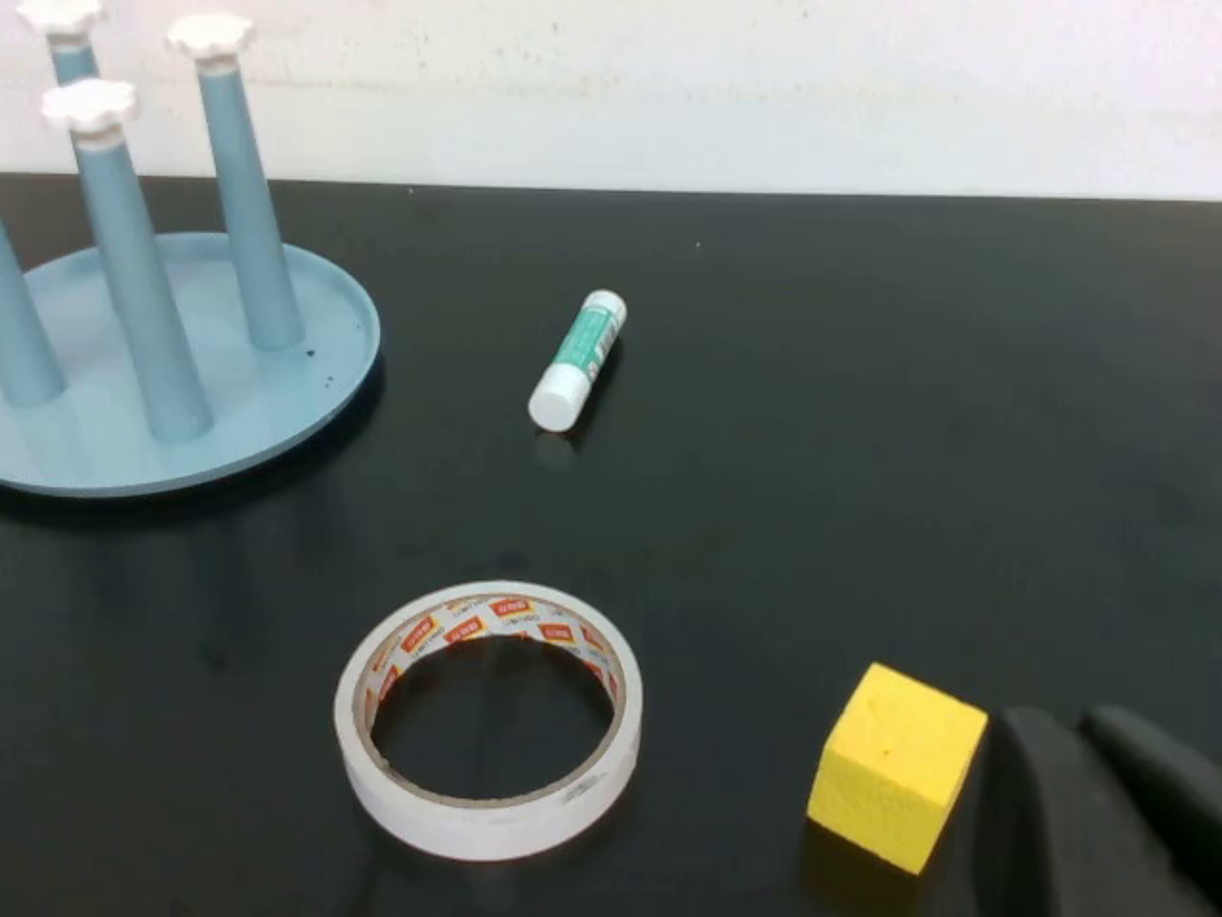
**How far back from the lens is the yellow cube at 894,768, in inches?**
12.2

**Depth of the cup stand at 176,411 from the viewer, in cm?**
46.4

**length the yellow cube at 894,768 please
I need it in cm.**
5.0

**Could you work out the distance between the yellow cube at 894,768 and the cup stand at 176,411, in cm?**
30.9

